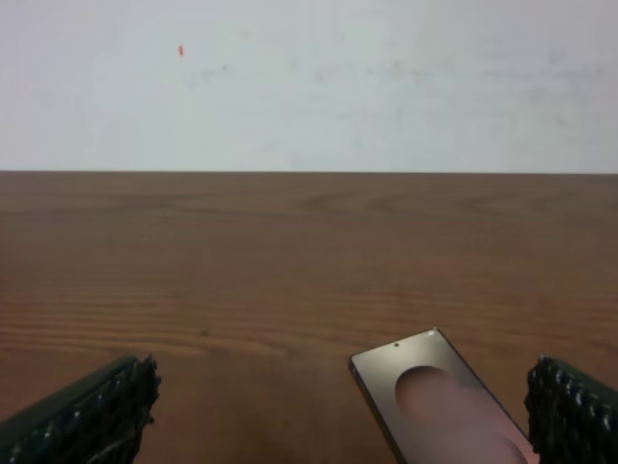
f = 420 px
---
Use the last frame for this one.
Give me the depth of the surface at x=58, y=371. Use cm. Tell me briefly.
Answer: It's about 31.4 centimetres away.
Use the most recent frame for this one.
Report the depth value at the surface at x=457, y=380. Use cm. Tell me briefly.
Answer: Roughly 27.8 centimetres.
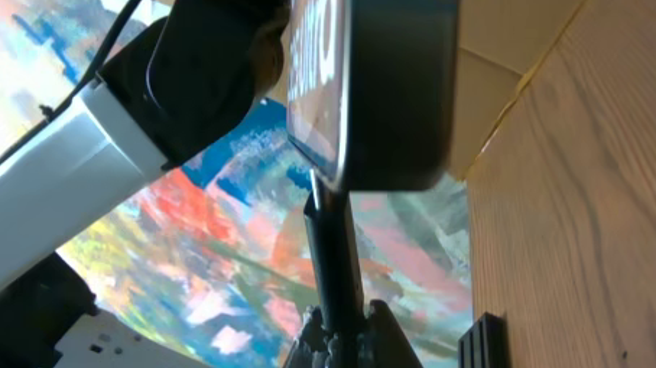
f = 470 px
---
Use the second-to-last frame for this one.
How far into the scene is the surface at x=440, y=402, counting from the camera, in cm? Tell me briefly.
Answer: I'd estimate 26.5 centimetres.
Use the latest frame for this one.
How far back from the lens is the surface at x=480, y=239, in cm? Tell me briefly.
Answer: That's 64.1 centimetres.
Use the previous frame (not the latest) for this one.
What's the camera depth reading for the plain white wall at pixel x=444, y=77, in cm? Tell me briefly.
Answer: It's 54.0 centimetres away.
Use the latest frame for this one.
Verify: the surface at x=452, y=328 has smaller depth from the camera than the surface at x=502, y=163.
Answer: no
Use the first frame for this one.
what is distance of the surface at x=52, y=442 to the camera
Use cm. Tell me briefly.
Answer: Looks like 7.1 centimetres.
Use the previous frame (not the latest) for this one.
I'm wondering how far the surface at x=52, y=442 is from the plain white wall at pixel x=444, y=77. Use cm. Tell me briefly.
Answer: Somewhere around 57.1 centimetres.
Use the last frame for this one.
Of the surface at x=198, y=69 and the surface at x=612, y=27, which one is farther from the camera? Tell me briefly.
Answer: I'd go with the surface at x=612, y=27.
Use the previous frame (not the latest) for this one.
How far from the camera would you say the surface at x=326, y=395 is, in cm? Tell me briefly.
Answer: 28.6 centimetres or so.
